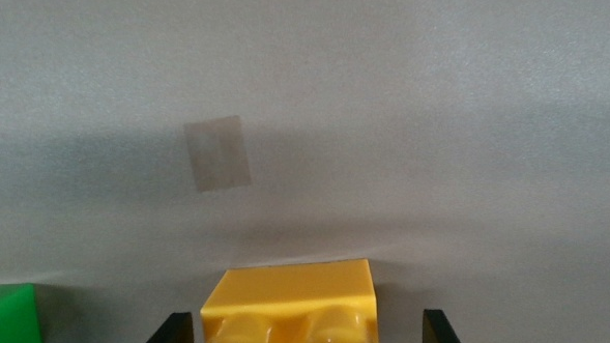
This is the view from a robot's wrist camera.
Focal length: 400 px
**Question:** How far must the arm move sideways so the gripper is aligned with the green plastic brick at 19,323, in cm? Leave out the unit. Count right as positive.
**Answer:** -12.2

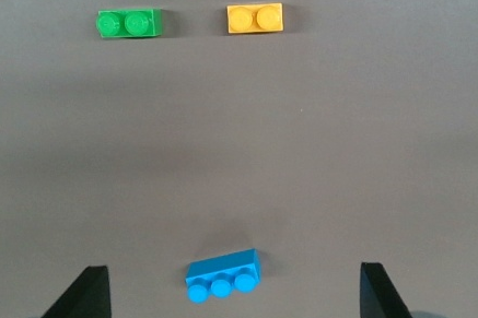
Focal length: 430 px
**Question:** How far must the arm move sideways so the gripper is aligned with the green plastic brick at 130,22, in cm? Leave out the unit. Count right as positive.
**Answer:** -13.9

